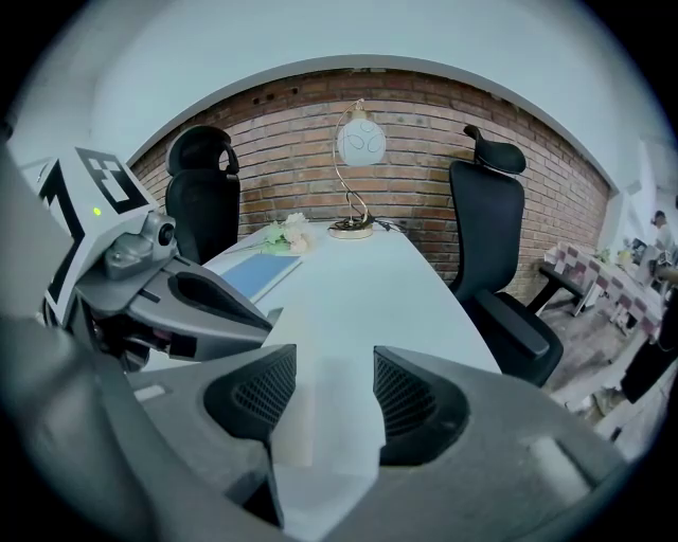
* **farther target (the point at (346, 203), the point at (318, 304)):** The point at (346, 203).
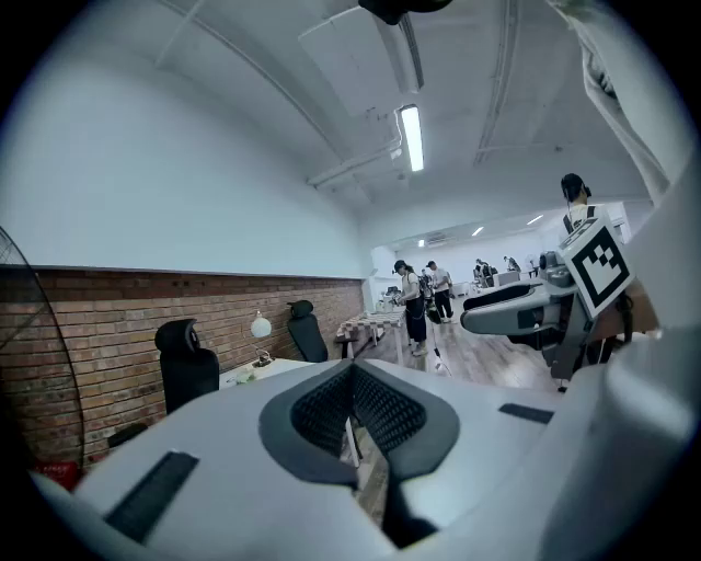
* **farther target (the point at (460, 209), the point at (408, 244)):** The point at (408, 244).
